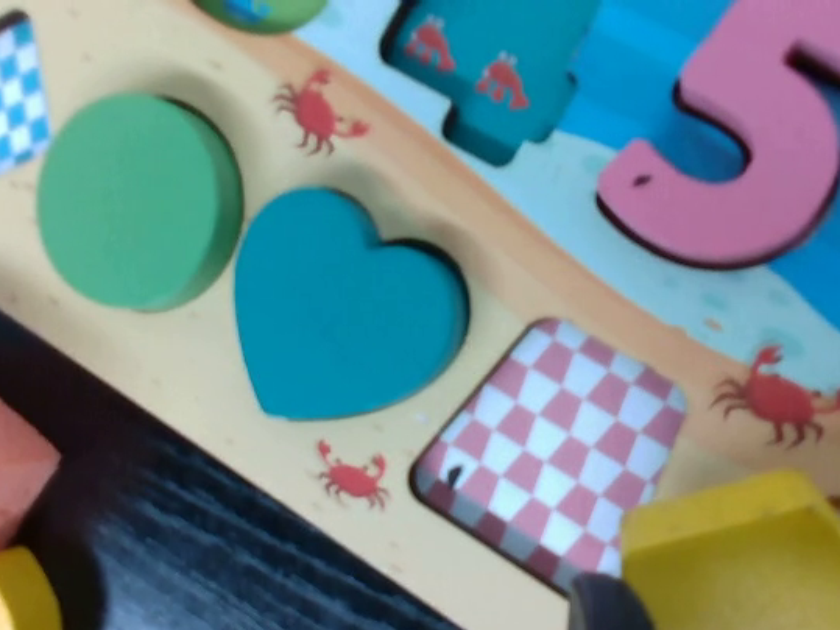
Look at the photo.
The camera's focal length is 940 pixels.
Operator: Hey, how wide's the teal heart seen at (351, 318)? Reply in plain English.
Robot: To fit around the teal heart seen at (351, 318), the fingers should spread 1.0 inches.
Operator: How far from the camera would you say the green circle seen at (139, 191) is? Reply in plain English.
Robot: The camera is separated from the green circle seen at (139, 191) by 4.1 inches.
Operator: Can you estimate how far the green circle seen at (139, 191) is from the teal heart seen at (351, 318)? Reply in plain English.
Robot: The actual distance between the teal heart seen at (351, 318) and the green circle seen at (139, 191) is close to 1.1 inches.
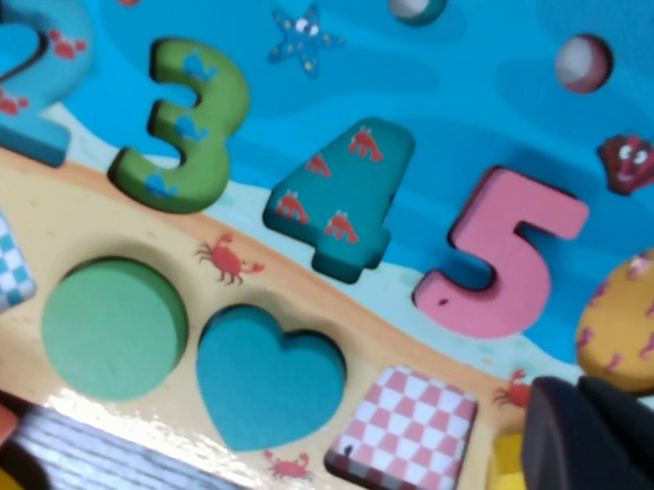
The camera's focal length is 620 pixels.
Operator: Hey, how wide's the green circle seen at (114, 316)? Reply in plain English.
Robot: To fit around the green circle seen at (114, 316), the fingers should spread 1.4 inches.
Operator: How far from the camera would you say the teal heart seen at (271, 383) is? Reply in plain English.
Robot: The camera is separated from the teal heart seen at (271, 383) by 5.8 inches.
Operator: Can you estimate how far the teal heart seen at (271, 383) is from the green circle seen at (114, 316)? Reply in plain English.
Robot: The actual distance between the green circle seen at (114, 316) and the teal heart seen at (271, 383) is close to 1.6 inches.
